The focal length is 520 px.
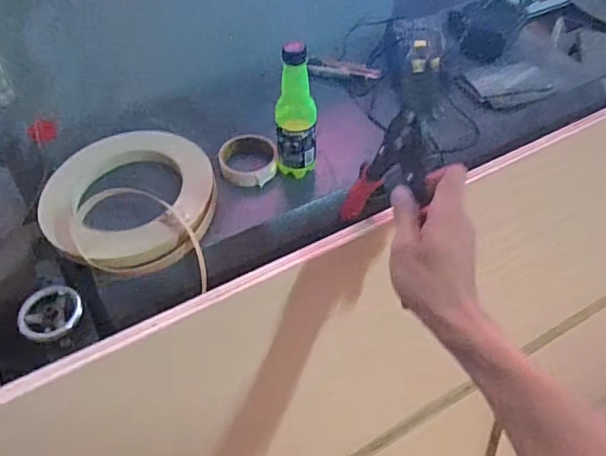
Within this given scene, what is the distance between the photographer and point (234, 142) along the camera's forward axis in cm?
78.5

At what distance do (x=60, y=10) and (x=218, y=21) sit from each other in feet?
1.093

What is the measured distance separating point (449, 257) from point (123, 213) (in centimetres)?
43.4

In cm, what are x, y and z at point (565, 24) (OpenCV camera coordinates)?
(65.5, -50.8, 129.3)

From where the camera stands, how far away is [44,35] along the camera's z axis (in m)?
0.966

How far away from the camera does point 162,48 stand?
112.7cm

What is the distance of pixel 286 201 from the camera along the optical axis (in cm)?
76.0

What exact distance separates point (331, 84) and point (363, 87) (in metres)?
0.058

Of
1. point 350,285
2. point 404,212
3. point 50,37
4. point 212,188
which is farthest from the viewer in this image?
point 50,37

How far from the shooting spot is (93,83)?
3.483ft

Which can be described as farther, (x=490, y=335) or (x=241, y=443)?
(x=241, y=443)

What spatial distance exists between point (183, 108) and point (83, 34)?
0.253m

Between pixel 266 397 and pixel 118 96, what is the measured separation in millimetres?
756

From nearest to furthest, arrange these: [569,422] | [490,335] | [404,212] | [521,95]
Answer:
[569,422], [490,335], [404,212], [521,95]

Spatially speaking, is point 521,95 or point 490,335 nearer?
point 490,335

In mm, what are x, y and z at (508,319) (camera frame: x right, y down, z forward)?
(567, 252, 1429)

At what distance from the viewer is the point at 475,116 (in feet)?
2.809

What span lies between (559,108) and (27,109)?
0.971 metres

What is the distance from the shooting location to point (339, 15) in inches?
48.91

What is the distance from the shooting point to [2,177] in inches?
37.07

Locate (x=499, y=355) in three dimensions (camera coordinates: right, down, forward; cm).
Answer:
(14.4, 9.3, 37.8)

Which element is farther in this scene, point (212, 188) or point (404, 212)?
point (212, 188)

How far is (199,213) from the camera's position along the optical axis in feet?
2.260
